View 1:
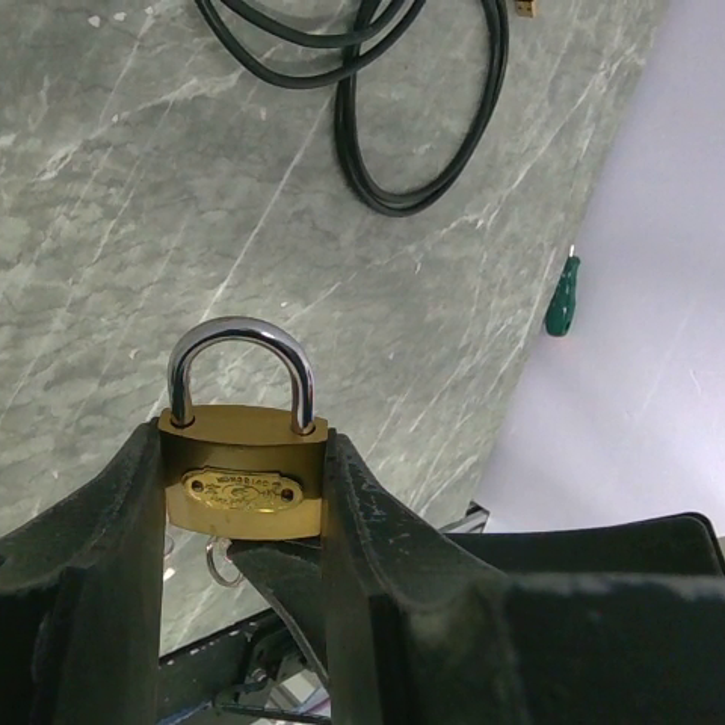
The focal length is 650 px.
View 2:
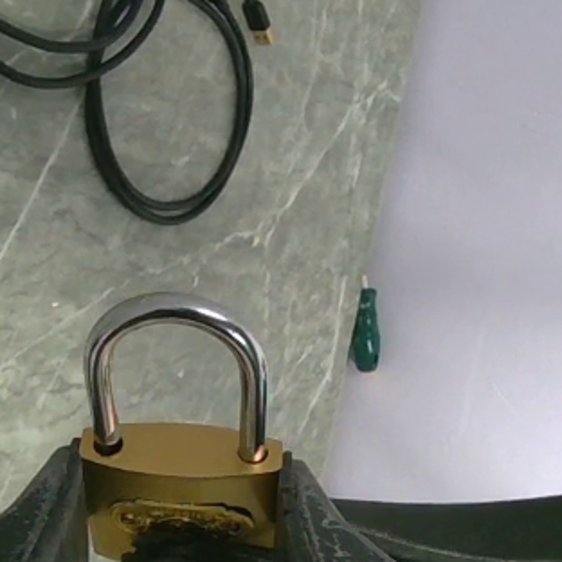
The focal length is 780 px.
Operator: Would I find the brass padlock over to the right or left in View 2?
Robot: Left
